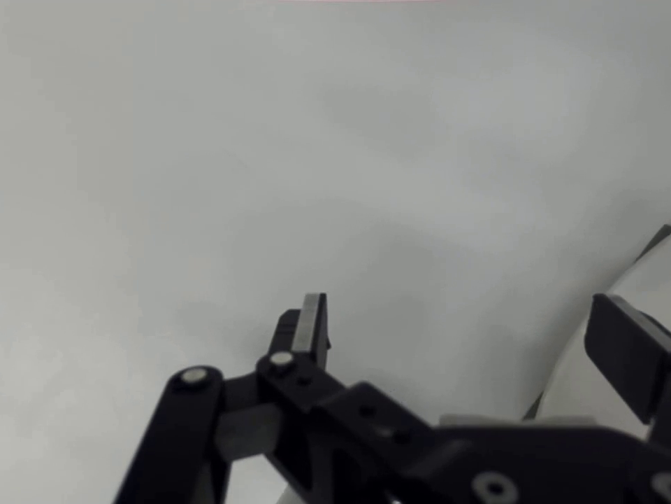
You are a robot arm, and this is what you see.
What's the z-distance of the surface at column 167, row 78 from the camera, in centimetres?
approx. 21.0 cm

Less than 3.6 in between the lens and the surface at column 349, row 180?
no

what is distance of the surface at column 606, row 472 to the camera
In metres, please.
approx. 0.074 m

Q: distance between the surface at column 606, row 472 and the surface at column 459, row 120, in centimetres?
approx. 14.4 cm

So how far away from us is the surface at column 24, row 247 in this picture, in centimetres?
approx. 24.7 cm

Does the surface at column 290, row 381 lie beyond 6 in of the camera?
no

